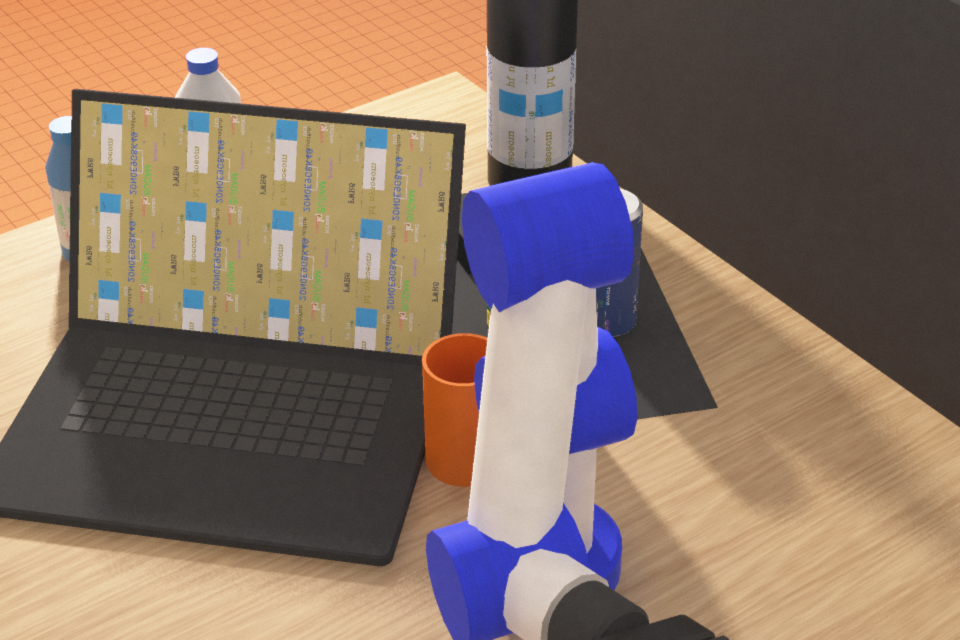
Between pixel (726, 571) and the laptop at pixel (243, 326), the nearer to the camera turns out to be pixel (726, 571).
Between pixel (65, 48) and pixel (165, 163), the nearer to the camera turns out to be pixel (165, 163).
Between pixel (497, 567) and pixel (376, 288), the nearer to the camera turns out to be pixel (497, 567).
